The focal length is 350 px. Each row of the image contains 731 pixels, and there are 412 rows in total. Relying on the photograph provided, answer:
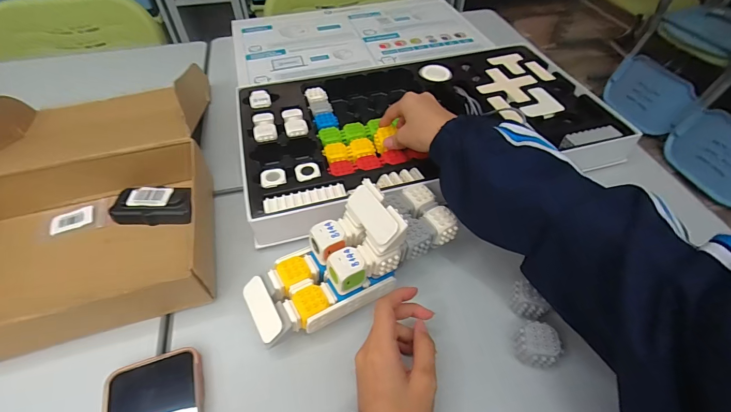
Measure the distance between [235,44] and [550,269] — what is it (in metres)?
0.760

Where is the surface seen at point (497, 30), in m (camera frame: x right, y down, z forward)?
(0.321, -0.427, 0.854)

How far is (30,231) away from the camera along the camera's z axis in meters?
0.449

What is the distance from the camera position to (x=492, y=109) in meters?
0.543

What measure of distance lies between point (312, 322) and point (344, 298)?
0.131ft

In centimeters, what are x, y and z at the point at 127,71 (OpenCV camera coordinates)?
(-52.7, -29.8, 77.7)

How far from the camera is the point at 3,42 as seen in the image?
823 millimetres

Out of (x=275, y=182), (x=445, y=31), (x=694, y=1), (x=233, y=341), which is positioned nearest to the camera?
(x=233, y=341)

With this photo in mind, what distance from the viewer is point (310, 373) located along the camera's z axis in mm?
352

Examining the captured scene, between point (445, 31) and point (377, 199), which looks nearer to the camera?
point (377, 199)

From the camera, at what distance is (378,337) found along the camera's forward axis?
0.293 m

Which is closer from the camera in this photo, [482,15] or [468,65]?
[468,65]

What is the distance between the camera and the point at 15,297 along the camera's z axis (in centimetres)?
38.9

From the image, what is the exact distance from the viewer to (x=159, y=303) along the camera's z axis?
0.388 metres

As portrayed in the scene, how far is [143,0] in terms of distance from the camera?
1.484 m

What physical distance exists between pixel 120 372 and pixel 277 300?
0.526ft

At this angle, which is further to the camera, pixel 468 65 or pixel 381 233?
pixel 468 65

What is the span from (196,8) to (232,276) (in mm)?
1601

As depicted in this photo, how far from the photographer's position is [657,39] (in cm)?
184.5

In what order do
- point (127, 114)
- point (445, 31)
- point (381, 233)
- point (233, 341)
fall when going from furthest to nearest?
point (445, 31) → point (127, 114) → point (233, 341) → point (381, 233)

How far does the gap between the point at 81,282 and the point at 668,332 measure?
0.558 m

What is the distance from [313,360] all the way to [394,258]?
0.438 ft

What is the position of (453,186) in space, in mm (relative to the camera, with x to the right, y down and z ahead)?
(91, -21, 364)
